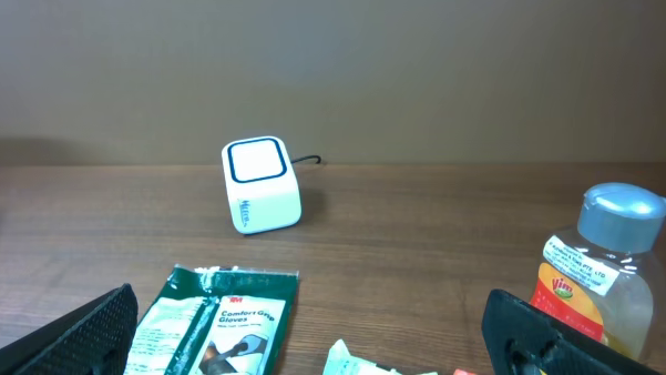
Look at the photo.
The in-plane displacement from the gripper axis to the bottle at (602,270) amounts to 16.5 cm to the right and 6.2 cm down.
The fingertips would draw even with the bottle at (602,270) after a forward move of 9.0 cm.
